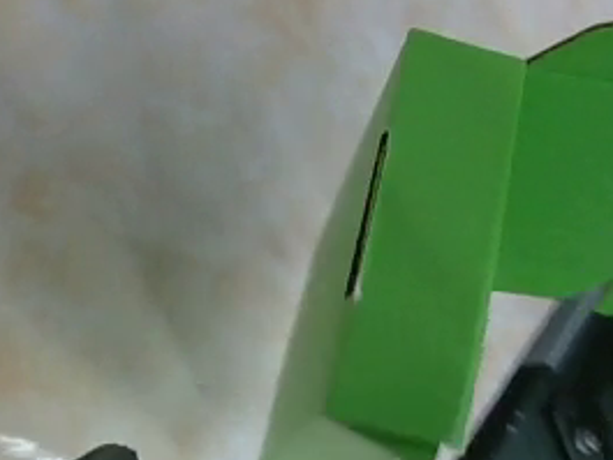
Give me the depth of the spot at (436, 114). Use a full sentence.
The estimated depth of the spot at (436, 114) from the camera is 172mm.
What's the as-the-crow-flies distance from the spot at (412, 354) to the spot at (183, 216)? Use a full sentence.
Going straight from the spot at (412, 354) to the spot at (183, 216) covers 162mm.
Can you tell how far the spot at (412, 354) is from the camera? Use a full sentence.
From the lens, the spot at (412, 354) is about 150mm away.
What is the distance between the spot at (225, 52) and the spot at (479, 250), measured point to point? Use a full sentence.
The spot at (225, 52) and the spot at (479, 250) sit about 178mm from each other.
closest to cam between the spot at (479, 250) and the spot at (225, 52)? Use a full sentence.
Of the spot at (479, 250) and the spot at (225, 52), the camera is closer to the spot at (479, 250).
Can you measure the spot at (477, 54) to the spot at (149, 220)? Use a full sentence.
The distance separating the spot at (477, 54) and the spot at (149, 220) is roughly 141mm.
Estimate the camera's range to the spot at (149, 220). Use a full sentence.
The estimated depth of the spot at (149, 220) from the camera is 289mm.
